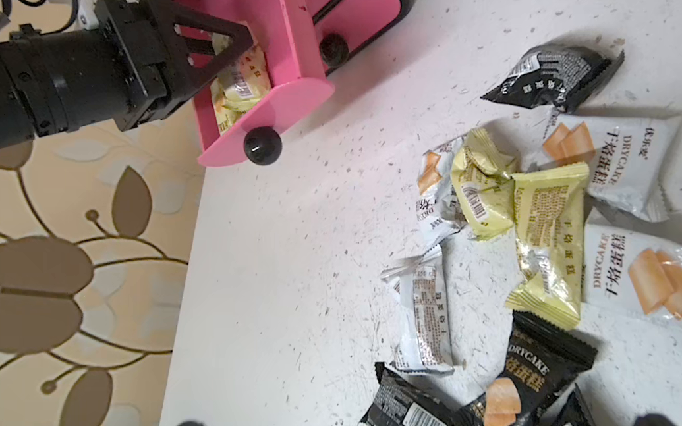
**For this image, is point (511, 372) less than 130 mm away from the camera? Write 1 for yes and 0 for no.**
0

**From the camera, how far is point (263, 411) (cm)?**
48.2 cm

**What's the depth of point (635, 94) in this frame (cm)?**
23.6 cm

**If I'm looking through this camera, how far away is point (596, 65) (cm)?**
23.8 cm

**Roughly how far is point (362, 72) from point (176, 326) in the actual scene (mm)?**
559 mm

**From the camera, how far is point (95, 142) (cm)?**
80.3 cm

